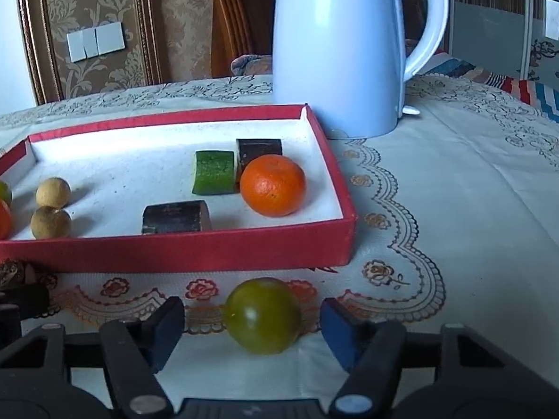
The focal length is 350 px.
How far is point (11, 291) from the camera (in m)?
0.152
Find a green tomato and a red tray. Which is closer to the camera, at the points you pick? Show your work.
Green tomato: pixel (261, 314), depth ≈ 14.0 cm
Red tray: pixel (139, 252), depth ≈ 18.3 cm
Compare the depths: 14.0 < 18.3
Answer: green tomato
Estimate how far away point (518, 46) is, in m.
2.207
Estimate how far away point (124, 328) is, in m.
0.088
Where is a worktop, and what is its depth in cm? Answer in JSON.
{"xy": [497, 211], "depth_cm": 22.2}
